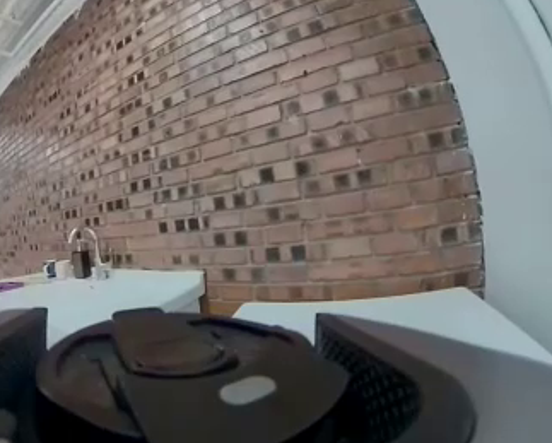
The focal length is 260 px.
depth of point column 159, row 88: 86.2 centimeters
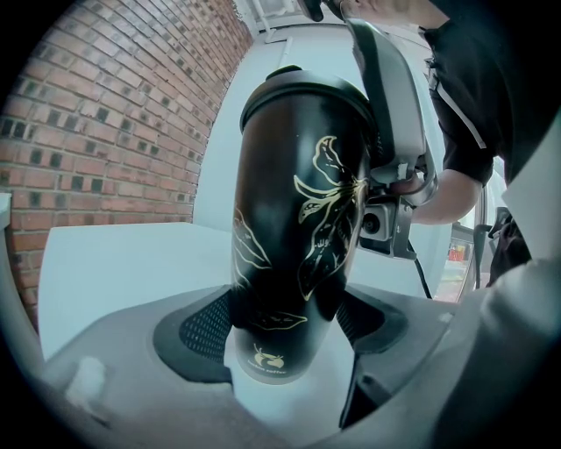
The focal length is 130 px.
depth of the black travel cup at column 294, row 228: 6.6 centimeters
